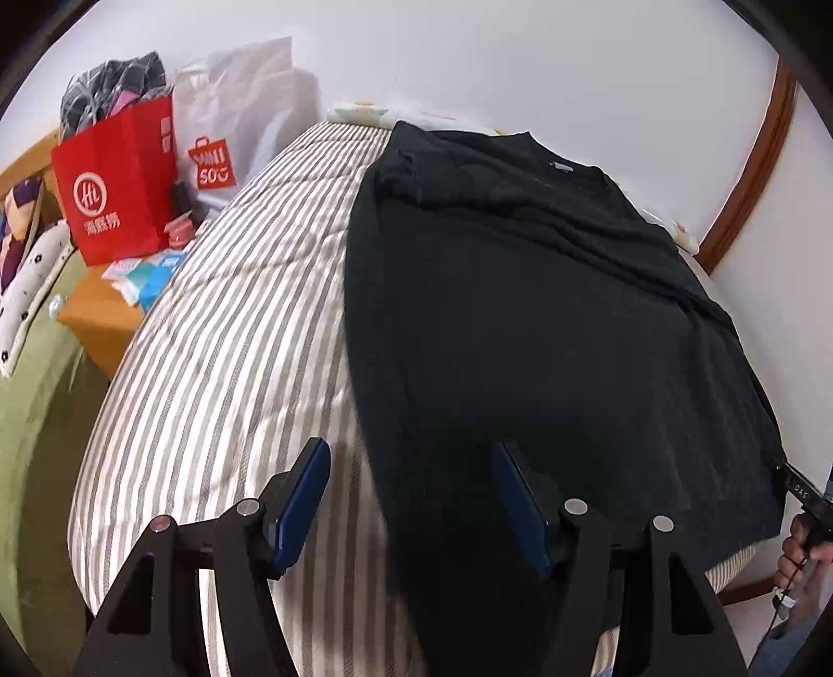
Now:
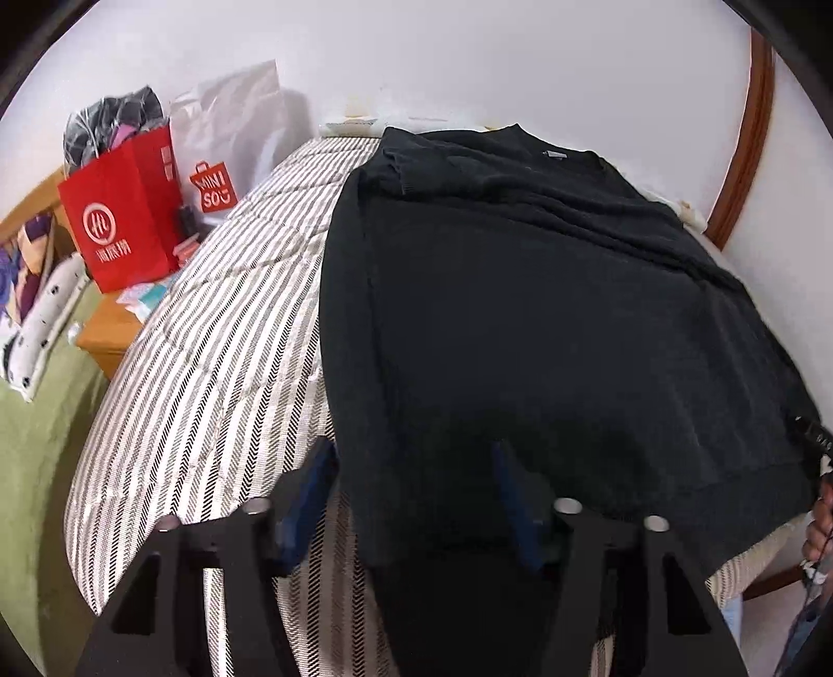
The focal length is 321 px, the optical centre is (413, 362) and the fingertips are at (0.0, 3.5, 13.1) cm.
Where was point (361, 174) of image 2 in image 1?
[376, 174]
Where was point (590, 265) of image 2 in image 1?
[591, 288]
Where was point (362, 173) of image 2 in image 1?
[377, 173]
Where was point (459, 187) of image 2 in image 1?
[474, 200]
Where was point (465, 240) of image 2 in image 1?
[480, 259]
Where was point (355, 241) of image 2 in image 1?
[373, 248]
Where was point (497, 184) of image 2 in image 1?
[511, 200]
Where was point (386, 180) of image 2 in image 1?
[401, 183]
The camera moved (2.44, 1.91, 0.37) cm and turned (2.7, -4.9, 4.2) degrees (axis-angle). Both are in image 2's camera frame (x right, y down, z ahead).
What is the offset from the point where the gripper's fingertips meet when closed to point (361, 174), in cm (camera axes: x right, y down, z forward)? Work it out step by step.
In image 1: (376, 174)
Lens distortion: noticeable, but triangulation still works here
Without the rotation = (376, 174) rotated by (-2.7, 4.9, -4.2) degrees = (392, 197)
Shift in x = 392 - 361 = 31 px
Pixels from centre = 392 - 413 = -21 px
Depth = (focal length · move right - pixels from centre · move ahead) / shift = (321 · 2.44 - (-21) · 0.37) / 31 = (783.24 - (-7.77)) / 31 = 791.01 / 31 = 25.5 cm
Right of the camera ≈ -4.8 cm
Down from the camera ≈ -17.3 cm
Offset = (right, down, depth) - fingertips = (-4.8, -17.3, 25.5) - (0.0, 3.5, 13.1) = (-4.8, -20.8, 12.4) cm
Between the fingers? no
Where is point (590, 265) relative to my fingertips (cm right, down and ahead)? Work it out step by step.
In image 1: (591, 288)
Lens distortion: noticeable, but triangulation still works here
Without the rotation = (591, 288) rotated by (-2.7, 4.9, -4.2) degrees = (621, 286)
Shift in x = 621 - 590 = 31 px
Pixels from centre = 621 - 413 = 208 px
Depth = (focal length · move right - pixels from centre · move ahead) / shift = (321 · 2.44 - 208 · 0.37) / 31 = (783.24 - 76.96) / 31 = 706.28 / 31 = 22.8 cm
Right of the camera ≈ 14.7 cm
Down from the camera ≈ -8.1 cm
Offset = (right, down, depth) - fingertips = (14.7, -8.1, 22.8) - (0.0, 3.5, 13.1) = (14.7, -11.6, 9.7) cm
Between the fingers? no
